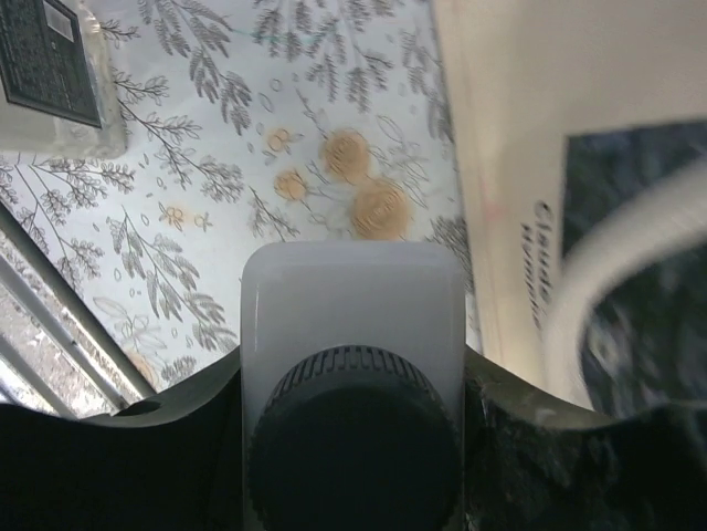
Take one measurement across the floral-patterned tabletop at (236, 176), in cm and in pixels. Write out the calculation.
Real span ≈ 25.9 cm
Endpoints: (9, 211), (452, 143)
Span in pixels = √((452 − 9)² + (211 − 143)²) = 448 px
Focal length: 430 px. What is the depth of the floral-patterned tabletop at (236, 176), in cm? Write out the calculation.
Depth = focal length × real span / span in pixels = 430 × 25.9 / 448 = 24.9 cm
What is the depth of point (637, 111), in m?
0.17
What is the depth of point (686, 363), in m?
0.15
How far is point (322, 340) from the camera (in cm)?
9.1
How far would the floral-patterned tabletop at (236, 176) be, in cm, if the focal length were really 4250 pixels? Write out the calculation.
Depth = focal length × real span / span in pixels = 4250 × 25.9 / 448 = 245.7 cm
